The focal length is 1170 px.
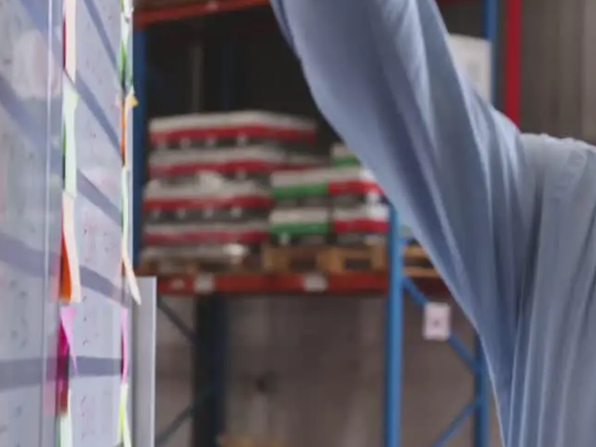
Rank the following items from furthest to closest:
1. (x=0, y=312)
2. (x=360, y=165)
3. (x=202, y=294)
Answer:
1. (x=202, y=294)
2. (x=360, y=165)
3. (x=0, y=312)

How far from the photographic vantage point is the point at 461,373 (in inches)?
233

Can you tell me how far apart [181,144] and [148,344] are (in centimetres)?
378

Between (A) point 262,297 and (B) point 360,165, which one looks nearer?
(B) point 360,165

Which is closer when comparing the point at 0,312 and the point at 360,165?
the point at 0,312

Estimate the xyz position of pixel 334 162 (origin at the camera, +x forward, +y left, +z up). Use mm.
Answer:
(5276, -167, 275)

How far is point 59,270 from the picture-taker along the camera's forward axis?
117 cm

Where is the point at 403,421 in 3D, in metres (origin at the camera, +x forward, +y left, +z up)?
(6.15, -0.56, -1.04)

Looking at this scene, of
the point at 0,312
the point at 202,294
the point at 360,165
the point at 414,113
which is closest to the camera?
the point at 0,312

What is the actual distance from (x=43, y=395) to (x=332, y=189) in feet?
13.4

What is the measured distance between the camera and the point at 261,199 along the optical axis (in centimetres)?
551

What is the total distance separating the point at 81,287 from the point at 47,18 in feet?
1.21

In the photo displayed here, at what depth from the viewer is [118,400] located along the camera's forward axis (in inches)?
68.5

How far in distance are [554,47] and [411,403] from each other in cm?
199

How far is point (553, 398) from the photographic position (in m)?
1.64

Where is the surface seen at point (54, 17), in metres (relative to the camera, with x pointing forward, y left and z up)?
(1.17, 0.24, 0.20)

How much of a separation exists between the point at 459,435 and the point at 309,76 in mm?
4809

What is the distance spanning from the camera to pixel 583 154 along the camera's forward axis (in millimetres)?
1739

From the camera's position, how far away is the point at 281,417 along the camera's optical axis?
6.58 metres

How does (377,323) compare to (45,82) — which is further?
(377,323)

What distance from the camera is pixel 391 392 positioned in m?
5.14

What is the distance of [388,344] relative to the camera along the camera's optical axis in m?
5.18

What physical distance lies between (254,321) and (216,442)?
737mm
